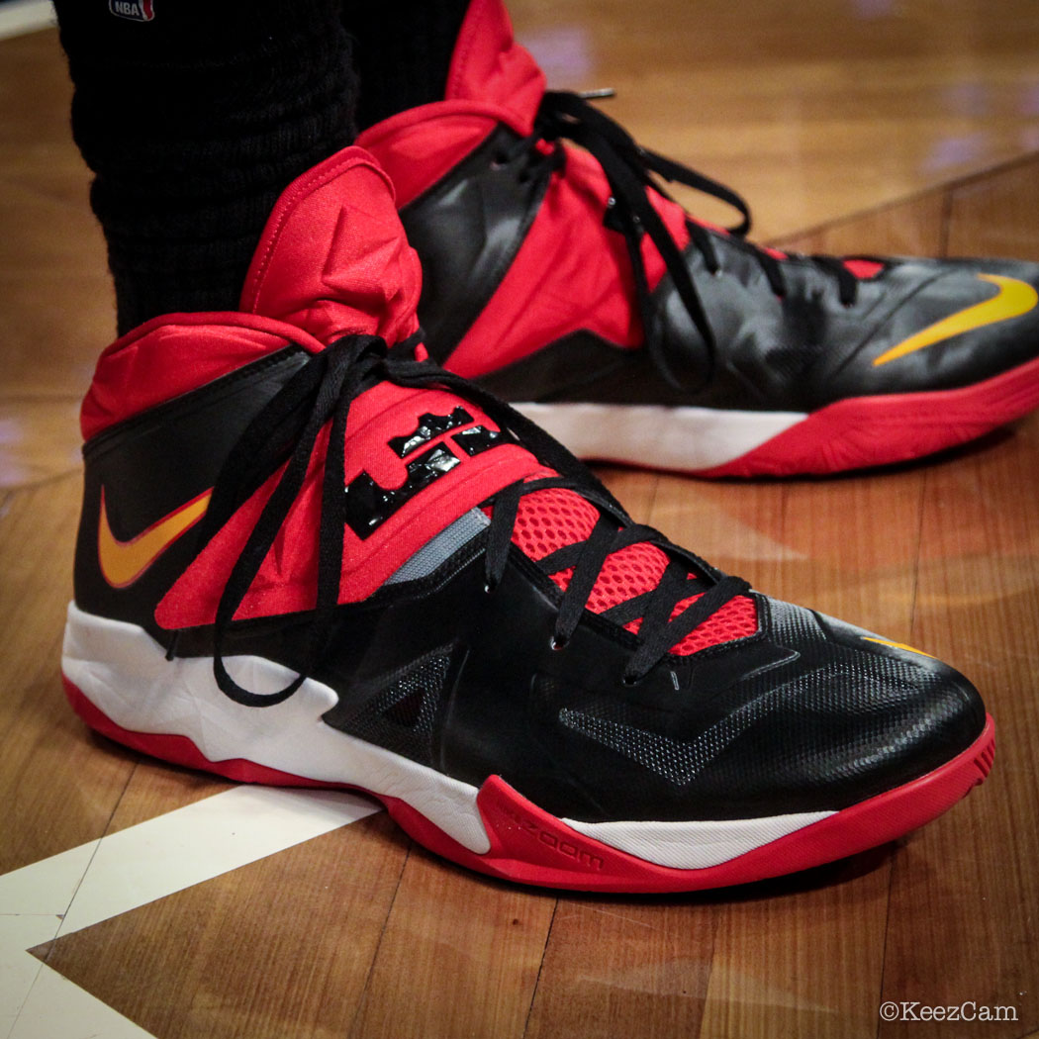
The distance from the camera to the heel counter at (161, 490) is 0.610 m.
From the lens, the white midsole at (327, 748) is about 0.622 m away.
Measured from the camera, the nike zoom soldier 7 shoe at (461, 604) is 0.592 m away.
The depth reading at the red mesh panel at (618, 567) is 0.607 m.
